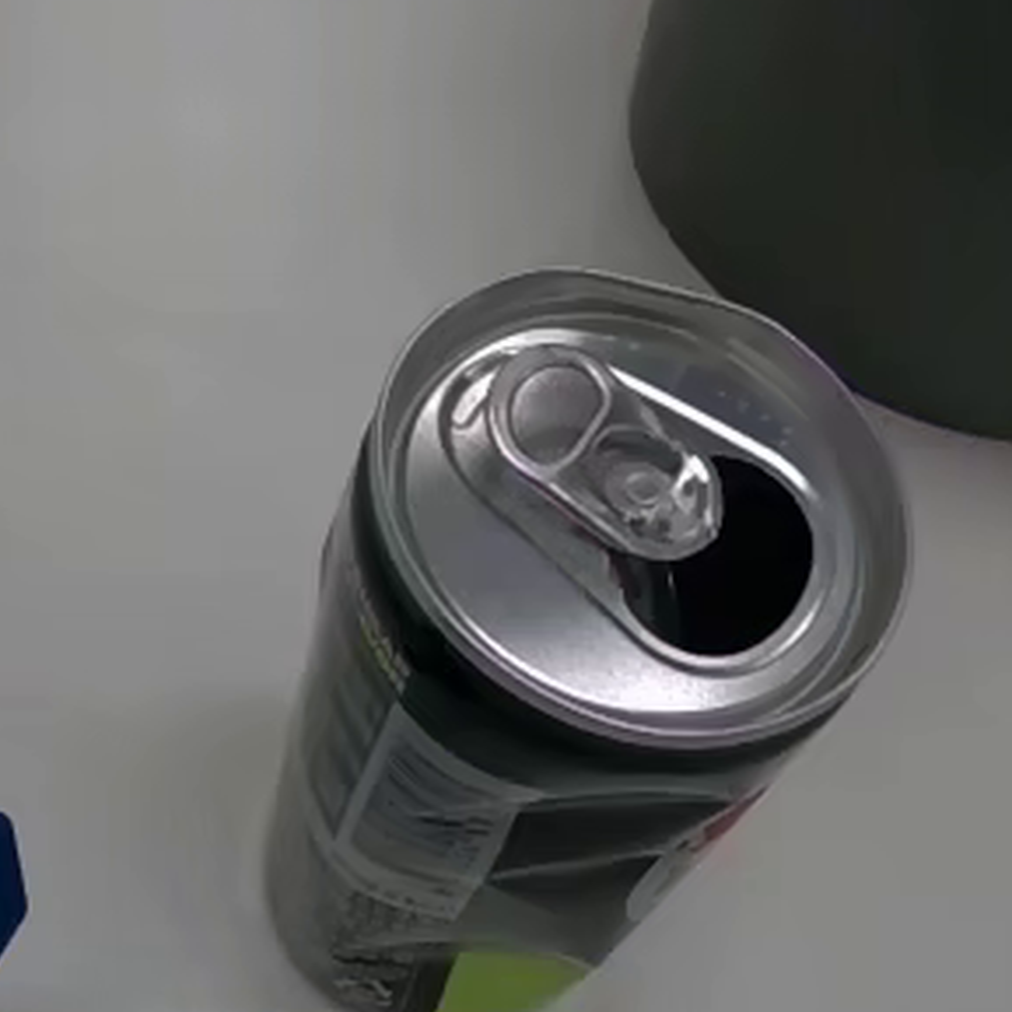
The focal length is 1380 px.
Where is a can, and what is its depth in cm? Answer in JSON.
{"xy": [565, 593], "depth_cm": 12.1}
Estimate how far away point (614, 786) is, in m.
0.124
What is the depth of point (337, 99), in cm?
30.4
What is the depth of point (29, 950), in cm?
18.8
